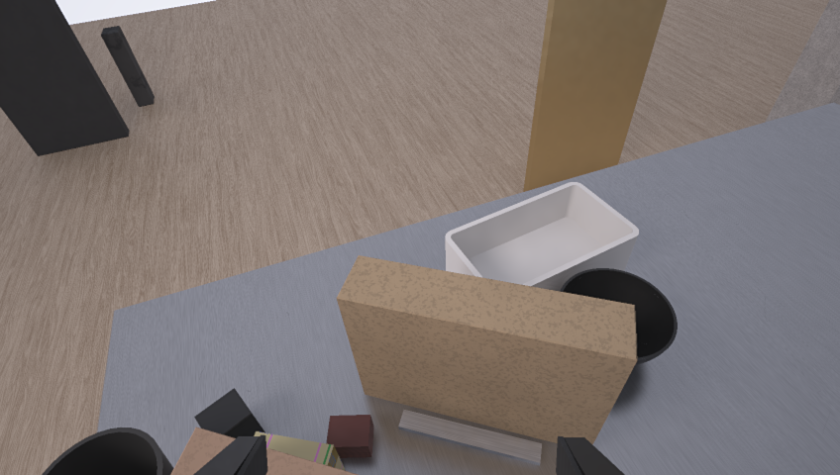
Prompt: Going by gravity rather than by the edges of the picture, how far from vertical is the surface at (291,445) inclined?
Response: about 90 degrees

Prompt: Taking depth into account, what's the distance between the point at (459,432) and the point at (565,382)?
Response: about 0.108 m

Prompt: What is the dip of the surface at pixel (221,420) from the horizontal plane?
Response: about 0 degrees

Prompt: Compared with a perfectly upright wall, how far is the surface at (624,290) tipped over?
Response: about 22 degrees

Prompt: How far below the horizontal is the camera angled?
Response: about 45 degrees

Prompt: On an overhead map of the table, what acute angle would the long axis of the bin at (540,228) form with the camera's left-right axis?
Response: about 27 degrees

